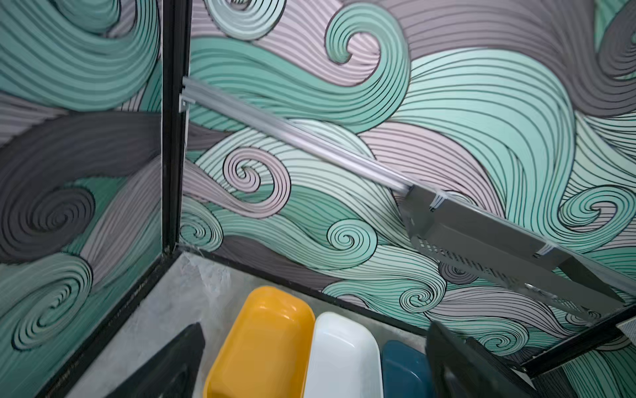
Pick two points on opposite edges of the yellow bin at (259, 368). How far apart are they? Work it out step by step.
True size ≈ 17.5 cm
Edges: (225, 340), (309, 354)
Size in the image = √((309 − 225)² + (354 − 340)²) = 85 px
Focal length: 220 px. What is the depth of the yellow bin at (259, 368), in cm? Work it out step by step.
Distance = focal length × true size ÷ size in the image = 220 × 17.5 ÷ 85 = 45.3 cm
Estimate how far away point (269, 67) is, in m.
0.41
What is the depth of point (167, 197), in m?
0.53
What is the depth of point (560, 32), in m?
0.35
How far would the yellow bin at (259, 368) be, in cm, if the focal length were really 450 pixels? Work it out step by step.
Distance = focal length × true size ÷ size in the image = 450 × 17.5 ÷ 85 = 92.6 cm
